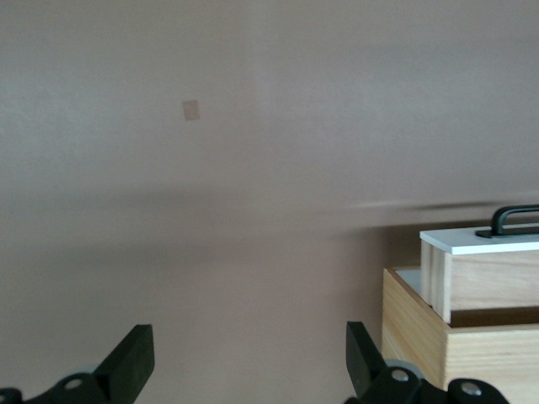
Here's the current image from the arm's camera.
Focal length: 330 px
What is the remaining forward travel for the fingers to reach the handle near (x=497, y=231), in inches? 9.0in or so.
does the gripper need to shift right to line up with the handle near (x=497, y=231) yes
